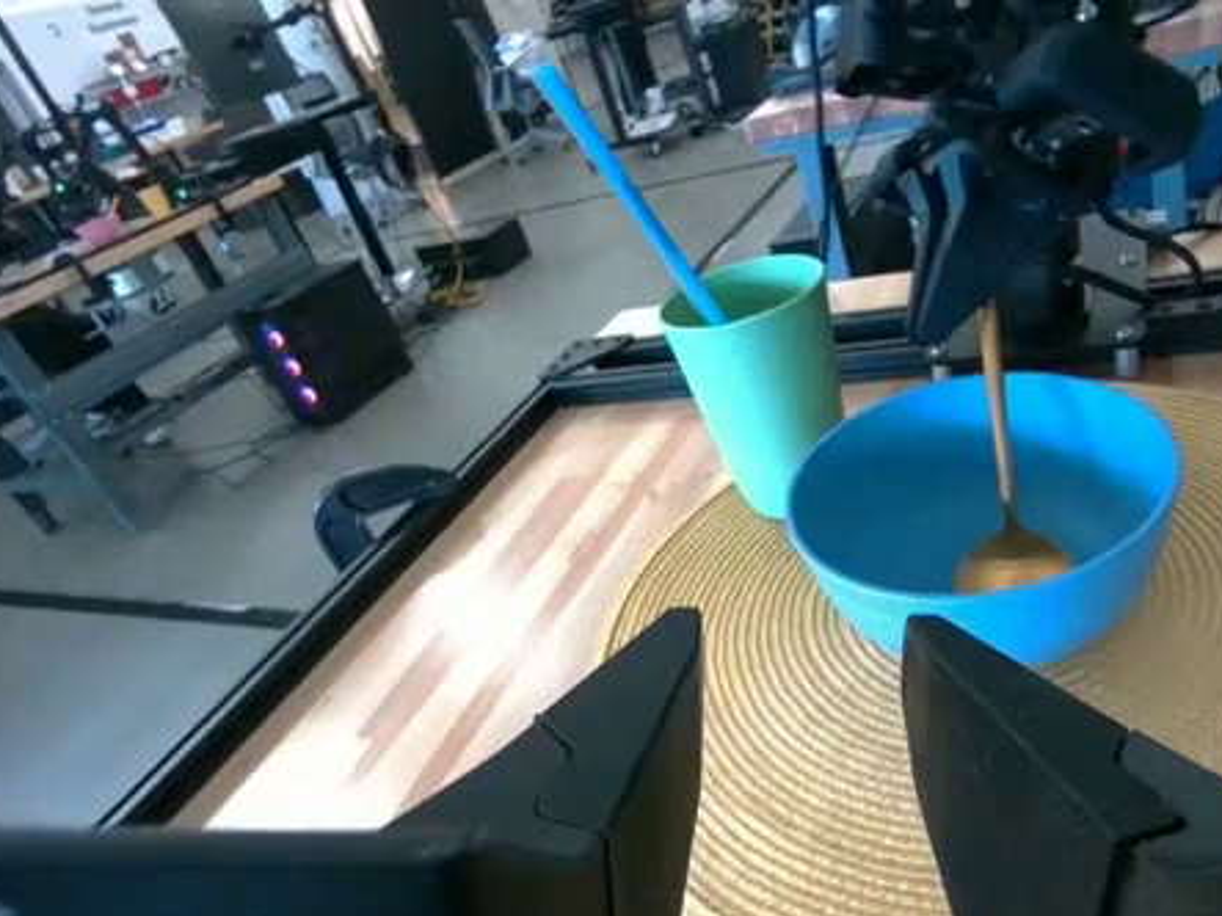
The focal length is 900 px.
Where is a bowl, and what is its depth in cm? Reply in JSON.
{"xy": [892, 500], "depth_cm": 40.9}
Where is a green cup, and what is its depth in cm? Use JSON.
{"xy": [759, 360], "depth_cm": 42.2}
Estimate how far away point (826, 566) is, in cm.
32.2
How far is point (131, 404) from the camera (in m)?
3.614
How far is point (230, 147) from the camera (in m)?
3.478
